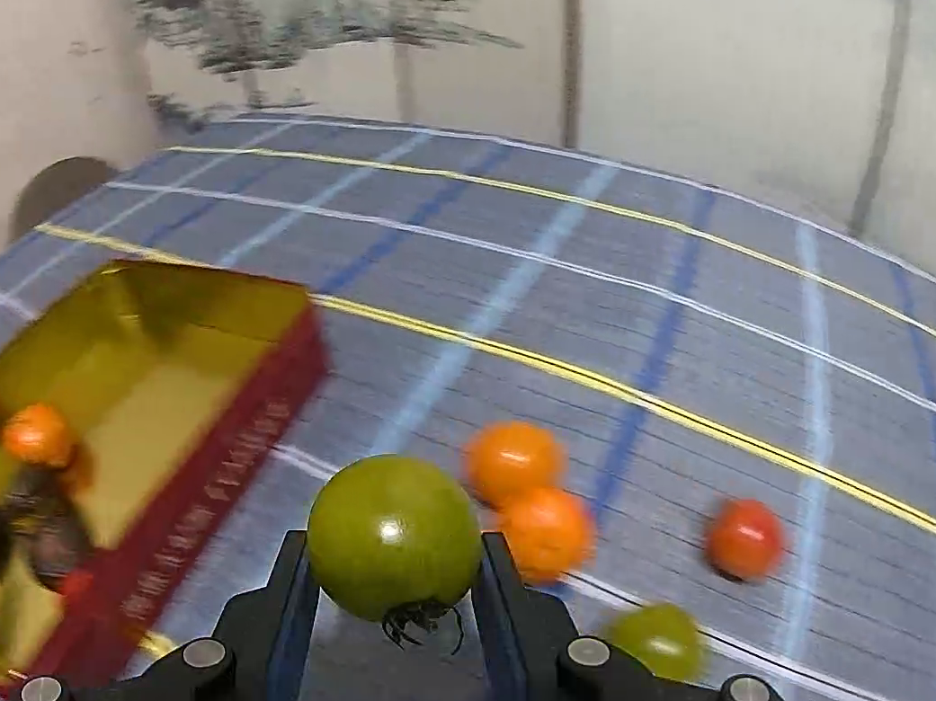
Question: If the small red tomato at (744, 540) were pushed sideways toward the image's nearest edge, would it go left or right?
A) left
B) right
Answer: B) right

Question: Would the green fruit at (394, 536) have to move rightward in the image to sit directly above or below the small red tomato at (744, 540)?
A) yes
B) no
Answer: A) yes

